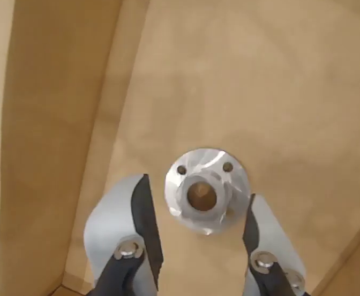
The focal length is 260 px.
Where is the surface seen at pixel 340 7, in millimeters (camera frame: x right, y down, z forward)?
(85, -75, 146)

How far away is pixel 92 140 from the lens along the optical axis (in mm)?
183

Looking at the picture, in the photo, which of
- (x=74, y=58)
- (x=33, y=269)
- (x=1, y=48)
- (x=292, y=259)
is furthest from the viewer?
(x=33, y=269)

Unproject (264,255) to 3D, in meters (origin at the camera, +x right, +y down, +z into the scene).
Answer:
(0.032, 0.040, 0.090)

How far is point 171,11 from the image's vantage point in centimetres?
16.0

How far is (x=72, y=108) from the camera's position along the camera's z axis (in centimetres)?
15.2

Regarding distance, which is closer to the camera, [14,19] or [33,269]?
[14,19]

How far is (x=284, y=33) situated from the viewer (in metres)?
0.153

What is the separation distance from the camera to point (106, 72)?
171 mm

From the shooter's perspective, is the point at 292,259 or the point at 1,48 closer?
the point at 292,259

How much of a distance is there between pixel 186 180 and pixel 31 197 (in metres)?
0.093

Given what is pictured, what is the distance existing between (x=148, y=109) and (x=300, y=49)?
0.310ft

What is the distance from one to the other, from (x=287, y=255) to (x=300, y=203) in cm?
8.5

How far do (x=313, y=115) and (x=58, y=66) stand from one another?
142mm

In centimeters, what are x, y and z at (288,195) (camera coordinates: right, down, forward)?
(7.3, 3.1, 16.8)

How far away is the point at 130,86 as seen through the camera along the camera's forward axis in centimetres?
17.2

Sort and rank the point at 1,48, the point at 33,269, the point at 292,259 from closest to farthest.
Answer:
1. the point at 292,259
2. the point at 1,48
3. the point at 33,269

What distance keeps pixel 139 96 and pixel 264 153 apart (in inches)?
3.47

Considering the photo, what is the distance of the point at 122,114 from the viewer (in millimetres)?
177

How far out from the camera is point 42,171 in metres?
0.144

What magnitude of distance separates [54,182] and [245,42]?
14.0cm

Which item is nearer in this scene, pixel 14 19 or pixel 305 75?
pixel 14 19

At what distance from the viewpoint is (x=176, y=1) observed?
0.159 metres
